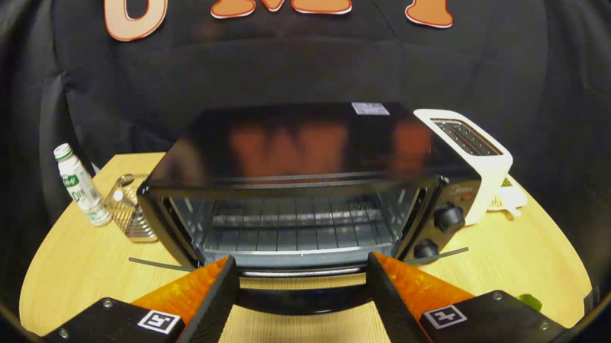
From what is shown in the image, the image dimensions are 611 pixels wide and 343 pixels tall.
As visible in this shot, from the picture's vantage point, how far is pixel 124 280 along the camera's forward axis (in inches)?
10.48

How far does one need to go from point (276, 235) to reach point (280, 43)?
50.0 centimetres

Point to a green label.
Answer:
[82, 185]

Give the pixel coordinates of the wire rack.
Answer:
(291,226)

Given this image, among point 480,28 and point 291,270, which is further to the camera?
point 480,28

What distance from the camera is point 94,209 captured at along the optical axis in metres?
0.326

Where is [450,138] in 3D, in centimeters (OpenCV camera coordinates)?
(22.1, -5.5, 33.2)

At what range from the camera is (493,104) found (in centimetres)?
63.5

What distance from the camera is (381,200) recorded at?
1.084 feet

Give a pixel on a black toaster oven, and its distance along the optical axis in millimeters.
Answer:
[306,150], 223 millimeters

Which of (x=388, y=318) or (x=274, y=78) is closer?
(x=388, y=318)

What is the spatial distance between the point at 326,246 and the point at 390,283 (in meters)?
0.208

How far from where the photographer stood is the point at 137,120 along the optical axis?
0.669m

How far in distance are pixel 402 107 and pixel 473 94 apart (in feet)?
1.685

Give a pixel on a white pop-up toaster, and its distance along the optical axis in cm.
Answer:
[474, 158], 28.6 cm

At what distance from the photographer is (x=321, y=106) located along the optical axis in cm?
31.9

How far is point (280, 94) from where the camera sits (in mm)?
621

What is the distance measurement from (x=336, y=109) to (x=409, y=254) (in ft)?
0.751

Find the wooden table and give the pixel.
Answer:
(69, 271)

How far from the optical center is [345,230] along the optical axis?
0.328 metres

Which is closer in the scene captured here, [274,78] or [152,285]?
[152,285]

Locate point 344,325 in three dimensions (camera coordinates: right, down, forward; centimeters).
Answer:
(4.8, 21.1, 24.2)

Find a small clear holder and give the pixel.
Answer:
[130, 209]
